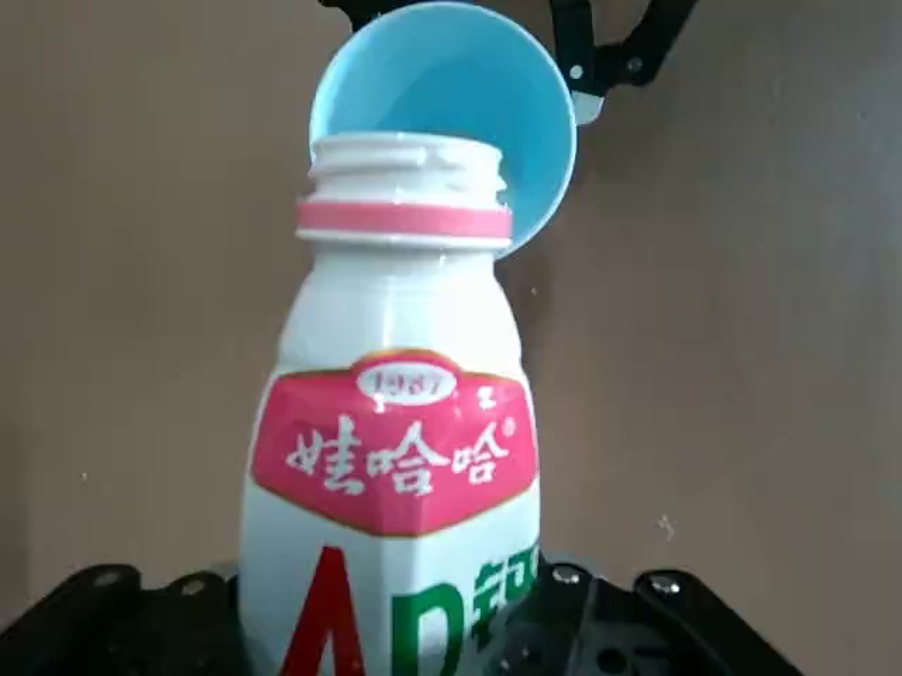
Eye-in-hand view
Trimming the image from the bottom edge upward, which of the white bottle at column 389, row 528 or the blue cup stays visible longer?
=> the blue cup
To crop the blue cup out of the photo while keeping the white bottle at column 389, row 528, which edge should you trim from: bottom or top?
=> top
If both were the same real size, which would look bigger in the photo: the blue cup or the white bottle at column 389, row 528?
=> the white bottle
